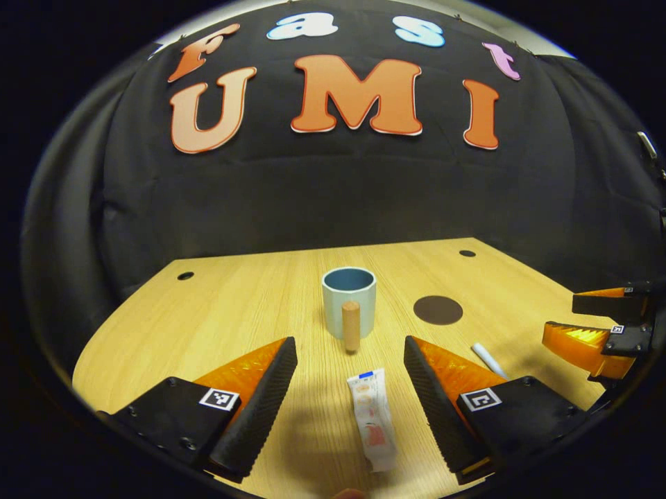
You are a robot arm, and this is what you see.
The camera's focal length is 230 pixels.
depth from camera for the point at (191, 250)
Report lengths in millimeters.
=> 760 mm
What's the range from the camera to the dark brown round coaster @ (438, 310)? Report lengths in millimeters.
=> 423 mm
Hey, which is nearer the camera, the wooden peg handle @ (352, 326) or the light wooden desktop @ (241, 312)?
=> The wooden peg handle
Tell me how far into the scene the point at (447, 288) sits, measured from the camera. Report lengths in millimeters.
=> 499 mm
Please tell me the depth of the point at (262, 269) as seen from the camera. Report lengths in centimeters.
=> 67.4 cm
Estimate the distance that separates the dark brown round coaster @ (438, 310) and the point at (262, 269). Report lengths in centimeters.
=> 52.1 cm
